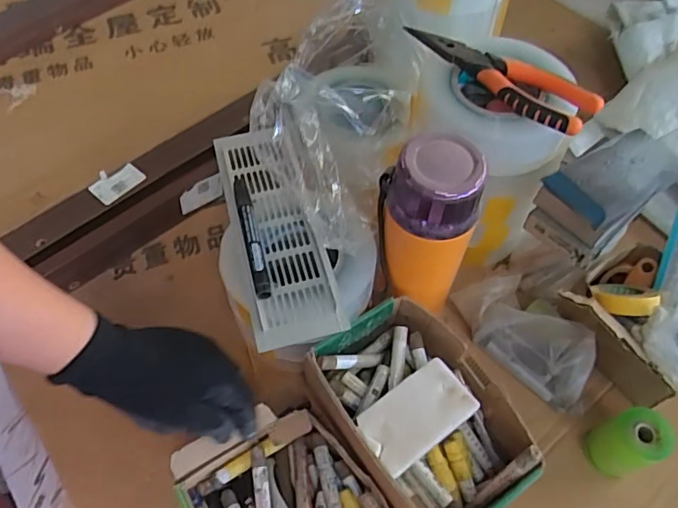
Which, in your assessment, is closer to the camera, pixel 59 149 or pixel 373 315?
pixel 373 315

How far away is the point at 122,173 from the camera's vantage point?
2.149 feet

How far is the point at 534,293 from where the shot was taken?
0.61 meters

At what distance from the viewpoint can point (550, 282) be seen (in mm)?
594

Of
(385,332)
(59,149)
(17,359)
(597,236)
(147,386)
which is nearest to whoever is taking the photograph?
(17,359)

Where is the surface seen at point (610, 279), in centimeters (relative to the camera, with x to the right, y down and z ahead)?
(29.0, 2.7, 56.7)

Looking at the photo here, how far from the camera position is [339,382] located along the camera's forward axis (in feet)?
1.64

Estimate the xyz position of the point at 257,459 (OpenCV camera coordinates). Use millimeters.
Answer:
(-70, 177, 458)

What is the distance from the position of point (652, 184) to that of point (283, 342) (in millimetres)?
344

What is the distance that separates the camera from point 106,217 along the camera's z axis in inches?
24.73

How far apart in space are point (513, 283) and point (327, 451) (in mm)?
259

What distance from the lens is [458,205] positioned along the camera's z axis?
1.329 feet

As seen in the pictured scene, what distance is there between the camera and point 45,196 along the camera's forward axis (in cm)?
69.8

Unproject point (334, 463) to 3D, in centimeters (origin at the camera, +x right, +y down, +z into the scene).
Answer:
(-0.4, 18.8, 47.6)

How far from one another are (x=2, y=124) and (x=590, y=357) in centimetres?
82.6

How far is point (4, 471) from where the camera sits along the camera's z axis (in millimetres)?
511

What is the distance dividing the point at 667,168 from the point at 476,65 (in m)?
0.19

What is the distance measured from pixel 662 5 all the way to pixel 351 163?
62.0 cm

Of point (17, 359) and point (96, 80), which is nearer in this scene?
point (17, 359)

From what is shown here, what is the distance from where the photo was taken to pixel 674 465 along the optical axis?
51.1 centimetres

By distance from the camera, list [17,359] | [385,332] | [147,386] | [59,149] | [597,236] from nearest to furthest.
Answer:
[17,359] < [147,386] < [597,236] < [385,332] < [59,149]

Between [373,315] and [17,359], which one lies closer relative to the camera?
[17,359]

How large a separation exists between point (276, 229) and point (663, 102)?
56.4cm
